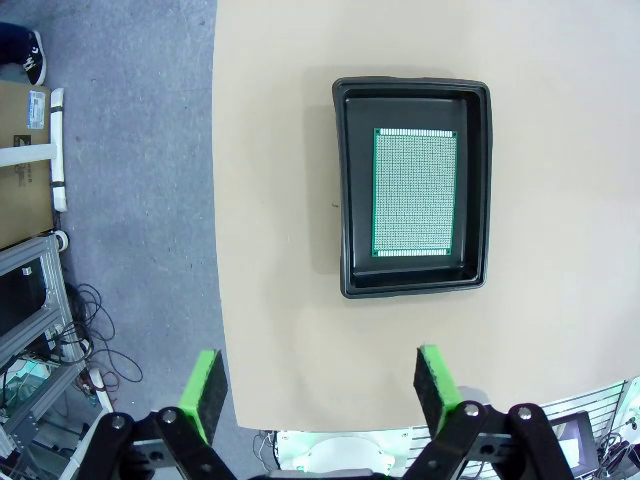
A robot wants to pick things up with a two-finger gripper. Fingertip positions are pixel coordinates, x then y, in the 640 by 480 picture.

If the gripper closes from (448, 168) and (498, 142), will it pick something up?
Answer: Yes

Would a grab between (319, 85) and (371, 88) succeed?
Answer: No

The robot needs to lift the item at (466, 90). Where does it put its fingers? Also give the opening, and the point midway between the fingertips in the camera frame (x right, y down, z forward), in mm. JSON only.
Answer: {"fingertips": [[453, 175], [493, 185]], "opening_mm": 44, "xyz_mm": [145, -61, 316]}

